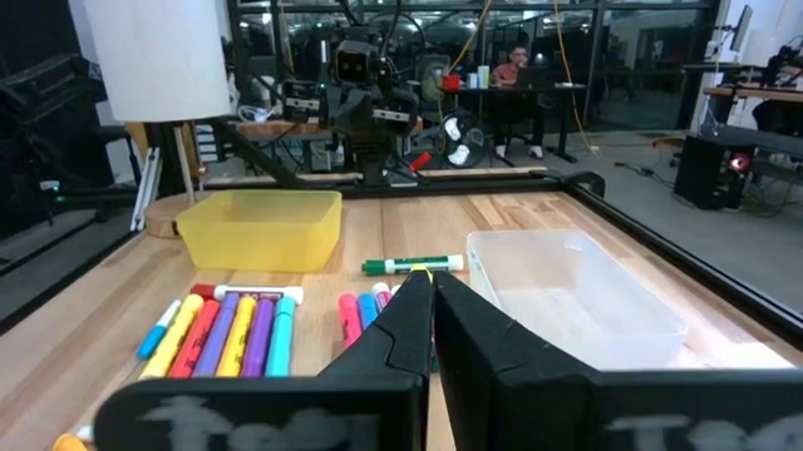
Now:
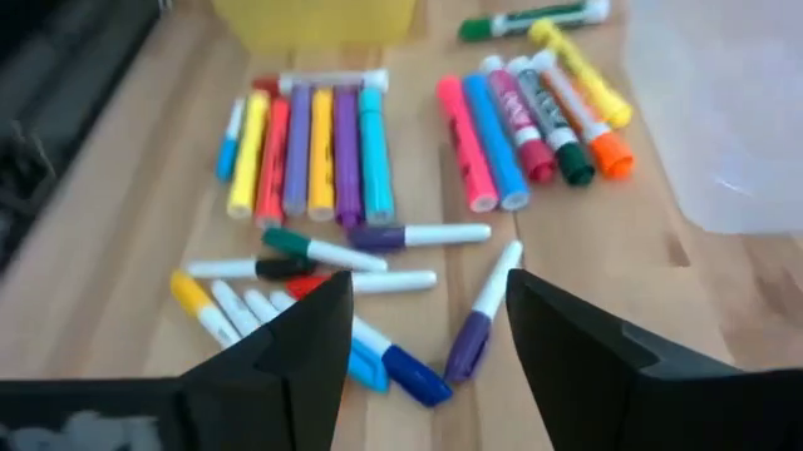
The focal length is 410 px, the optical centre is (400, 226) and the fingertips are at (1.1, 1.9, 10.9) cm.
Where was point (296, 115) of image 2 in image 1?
[223, 312]
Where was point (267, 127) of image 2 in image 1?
[195, 320]
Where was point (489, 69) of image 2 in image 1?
[378, 290]
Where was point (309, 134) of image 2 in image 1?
[230, 326]
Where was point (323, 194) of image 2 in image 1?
[230, 369]
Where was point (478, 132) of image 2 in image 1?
[363, 331]
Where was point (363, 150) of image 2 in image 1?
[271, 340]
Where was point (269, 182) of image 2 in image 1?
[184, 359]
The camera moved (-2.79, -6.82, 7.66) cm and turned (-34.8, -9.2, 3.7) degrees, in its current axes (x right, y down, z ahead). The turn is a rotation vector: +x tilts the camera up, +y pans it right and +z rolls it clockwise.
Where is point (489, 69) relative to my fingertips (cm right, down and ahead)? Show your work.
Same point in image 1: (378, 290)
Lens distortion: small
Without the rotation = (378, 290) rotated by (34.8, 9.2, -3.7) degrees = (443, 25)
Disparity in x = 443 − 489 = -46 px
Pixels from centre = 443 − 400 = 43 px
Depth = (focal length × move right − pixels from centre × move ahead) / disparity = (410 × (-2.79) − 43 × 7.66) / (-46) = (-1143.9 − 329.38) / (-46) = -1473.28 / (-46) = 32.0 cm
Right of the camera ≈ 7.0 cm
Down from the camera ≈ -12.4 cm
From the fingertips = (right, down, depth) − fingertips = (7.0, -12.4, 32.0) − (1.1, 1.9, 10.9) = (5.9, -14.3, 21.1) cm
Would closing now pinch that exact spot? no
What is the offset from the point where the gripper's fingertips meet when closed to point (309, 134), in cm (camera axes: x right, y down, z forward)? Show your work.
Same point in image 1: (230, 326)
Lens distortion: small
Without the rotation = (230, 326) rotated by (34.8, 9.2, -3.7) degrees = (299, 78)
Disparity in y = 78 − 134 = -56 px
Pixels from centre = 78 − 226 = -148 px
Depth = (focal length × move down − pixels from centre × move ahead) / disparity = (410 × (-6.82) − (-148) × 7.66) / (-56) = (-2796.2 − (-1133.68)) / (-56) = -1662.52 / (-56) = 29.7 cm
Right of the camera = (x − centre x) × depth / focal length = (309 − 400) × 29.7 / 410 = -6.6 cm
Down from the camera = (y − centre y) × depth / focal length = (134 − 226) × 29.7 / 410 = -6.7 cm
From the fingertips = (right, down, depth) − fingertips = (-6.6, -6.7, 29.7) − (1.1, 1.9, 10.9) = (-7.7, -8.6, 18.8) cm
Would closing now pinch that exact spot? no
